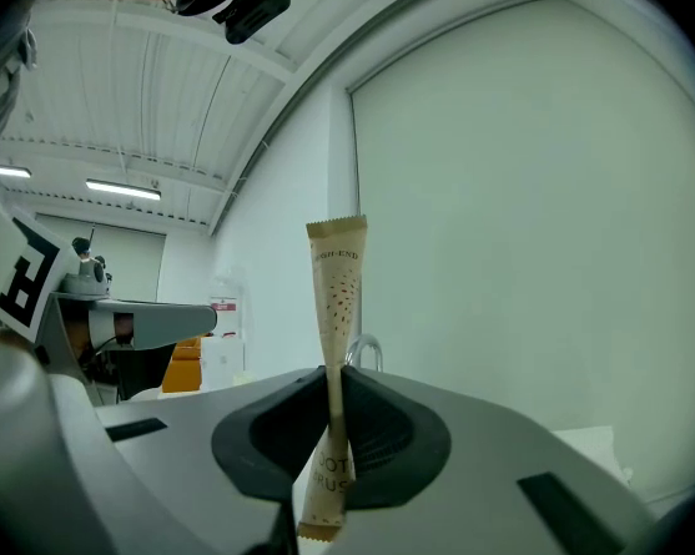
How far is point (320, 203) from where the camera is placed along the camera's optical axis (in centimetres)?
77.3

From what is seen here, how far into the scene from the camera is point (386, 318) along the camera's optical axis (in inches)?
26.27

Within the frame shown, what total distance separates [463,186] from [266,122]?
1.827m

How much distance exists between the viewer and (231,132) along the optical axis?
1.589m

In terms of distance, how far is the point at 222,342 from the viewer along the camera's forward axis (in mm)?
1175

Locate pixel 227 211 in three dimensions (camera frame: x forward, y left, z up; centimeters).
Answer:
(301.1, 222.4, 123.8)

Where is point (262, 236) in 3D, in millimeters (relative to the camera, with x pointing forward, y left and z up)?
(1247, 604, 294)

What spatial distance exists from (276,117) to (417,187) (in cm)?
160.3

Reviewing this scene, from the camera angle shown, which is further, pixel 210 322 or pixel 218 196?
pixel 218 196

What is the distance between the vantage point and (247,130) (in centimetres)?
160.7

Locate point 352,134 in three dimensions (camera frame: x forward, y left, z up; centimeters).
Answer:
(97.0, -4.1, 86.2)

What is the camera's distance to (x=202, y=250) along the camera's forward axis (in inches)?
140.58

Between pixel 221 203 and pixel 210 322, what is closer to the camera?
pixel 210 322

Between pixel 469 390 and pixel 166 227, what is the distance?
5241mm

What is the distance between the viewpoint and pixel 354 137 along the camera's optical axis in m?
0.960

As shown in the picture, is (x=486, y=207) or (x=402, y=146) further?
(x=402, y=146)

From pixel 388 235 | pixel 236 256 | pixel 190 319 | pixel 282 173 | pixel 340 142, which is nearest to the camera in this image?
pixel 190 319

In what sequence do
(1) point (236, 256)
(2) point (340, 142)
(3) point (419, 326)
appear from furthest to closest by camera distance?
(1) point (236, 256) → (2) point (340, 142) → (3) point (419, 326)

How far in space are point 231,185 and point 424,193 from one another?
2.654 meters

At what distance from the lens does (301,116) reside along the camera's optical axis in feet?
3.852

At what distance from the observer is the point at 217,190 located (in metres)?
2.289

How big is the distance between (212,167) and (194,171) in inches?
12.58

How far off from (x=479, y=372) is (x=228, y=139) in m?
2.849
